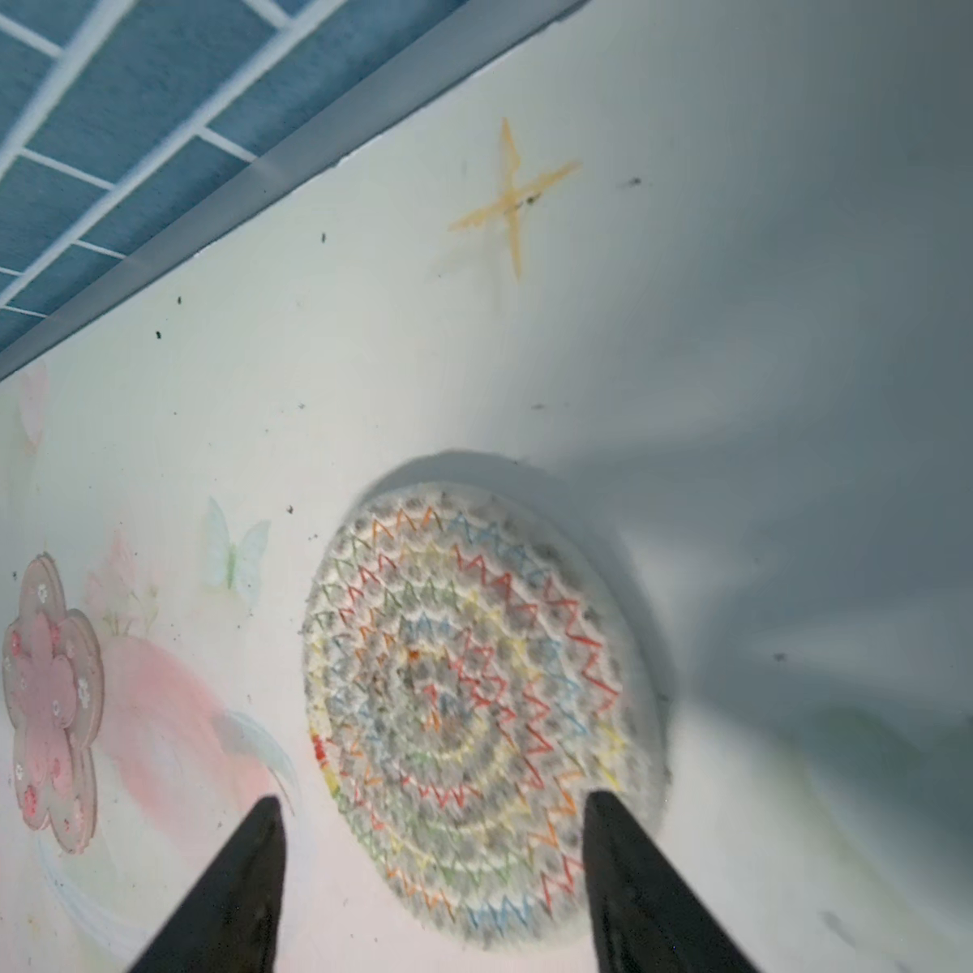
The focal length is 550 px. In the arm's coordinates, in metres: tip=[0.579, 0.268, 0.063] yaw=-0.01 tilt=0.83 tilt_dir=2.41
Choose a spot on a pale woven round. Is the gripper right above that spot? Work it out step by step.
Pale woven round: at (476, 683)
Going straight down, the gripper lands at: (539, 745)
Gap right in the picture: about -0.017 m
Gap up in the picture: about 0.011 m
Picture right, in the arm's axes = (cos(yaw), sin(yaw)) = (cos(-0.01), sin(-0.01)) = (1.000, -0.010)
Picture up, in the arm's axes = (-sin(yaw), cos(yaw)) = (0.010, 1.000)
Move = gap right * picture right + gap up * picture up = -0.017 * (1.000, -0.010) + 0.011 * (0.010, 1.000) = (-0.017, 0.011) m
Target = tip + move = (0.579, 0.268) + (-0.017, 0.011) = (0.562, 0.279) m
Length of the move = sqrt((-0.017)^2 + 0.011^2) = 0.02025 m
Lined up (within 0.02 m)? 0.02025 >= 0.02, so no
